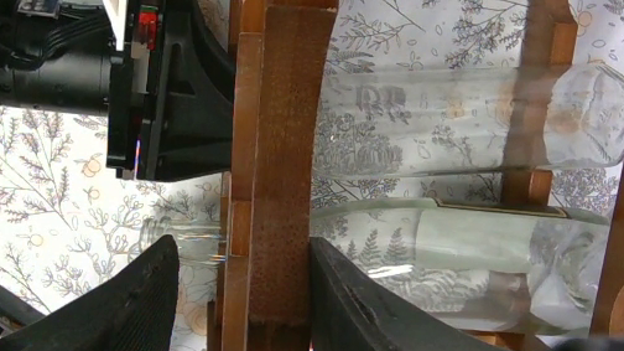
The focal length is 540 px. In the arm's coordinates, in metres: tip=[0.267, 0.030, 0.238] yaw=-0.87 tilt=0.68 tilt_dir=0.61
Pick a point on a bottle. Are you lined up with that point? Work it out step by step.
Bottle: at (427, 123)
Where the gripper would land, going straight down: (242, 245)
Offset right in the picture ≈ 0.147 m
Offset up in the picture ≈ 0.010 m
Picture right, in the arm's axes = (cos(yaw), sin(yaw)) = (cos(-0.87), sin(-0.87)) = (0.645, -0.764)
Picture up, in the arm's axes = (-sin(yaw), cos(yaw)) = (0.764, 0.645)
Move = offset right × picture right + offset up × picture up = 0.147 × (0.645, -0.764) + 0.010 × (0.764, 0.645) = (0.102, -0.106) m
Goal = tip + move = (0.267, 0.030) + (0.102, -0.106) = (0.369, -0.076) m
Length of the move = √(0.102² + (-0.106)²) = 0.147 m
Lined up (within 0.02 m)? 0.147 ≥ 0.02, so no
